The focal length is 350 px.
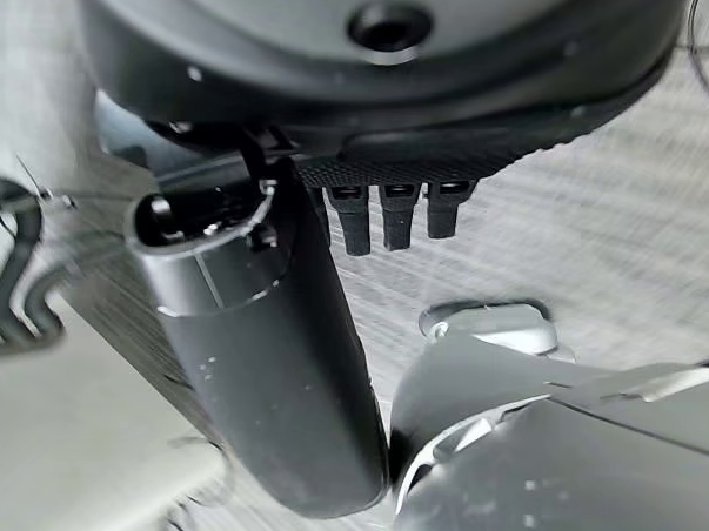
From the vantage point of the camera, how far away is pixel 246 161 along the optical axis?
0.215ft

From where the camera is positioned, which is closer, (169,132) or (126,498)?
(169,132)

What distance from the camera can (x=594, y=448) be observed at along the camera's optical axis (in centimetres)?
8.3

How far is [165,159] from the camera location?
2.56 inches

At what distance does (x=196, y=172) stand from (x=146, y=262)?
1.9 cm

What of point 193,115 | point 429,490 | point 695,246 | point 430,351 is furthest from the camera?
point 695,246

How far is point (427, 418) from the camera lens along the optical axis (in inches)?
4.00

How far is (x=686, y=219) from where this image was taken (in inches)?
18.15

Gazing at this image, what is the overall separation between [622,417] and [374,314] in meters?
0.640

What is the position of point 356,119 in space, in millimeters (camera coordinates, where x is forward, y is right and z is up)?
(62, 0, 25)

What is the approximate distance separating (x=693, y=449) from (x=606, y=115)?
3.11 inches

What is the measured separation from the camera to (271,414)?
0.083 m

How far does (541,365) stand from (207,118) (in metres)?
0.138

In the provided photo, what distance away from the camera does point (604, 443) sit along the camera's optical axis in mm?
82

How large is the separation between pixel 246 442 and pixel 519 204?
57.2 centimetres

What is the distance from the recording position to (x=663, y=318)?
1.568 feet

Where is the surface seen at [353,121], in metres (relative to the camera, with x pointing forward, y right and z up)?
(0.063, 0.000, 0.025)

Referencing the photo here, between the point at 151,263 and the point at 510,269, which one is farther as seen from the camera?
the point at 510,269

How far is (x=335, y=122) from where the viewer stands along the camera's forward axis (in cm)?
6.3

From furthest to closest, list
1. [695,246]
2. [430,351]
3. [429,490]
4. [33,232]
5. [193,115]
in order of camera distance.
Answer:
1. [33,232]
2. [695,246]
3. [430,351]
4. [429,490]
5. [193,115]

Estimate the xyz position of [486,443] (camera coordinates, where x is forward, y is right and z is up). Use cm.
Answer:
(9.3, 3.5, -4.7)

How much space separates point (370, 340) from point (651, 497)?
2.185 ft

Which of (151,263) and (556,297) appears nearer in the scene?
(151,263)
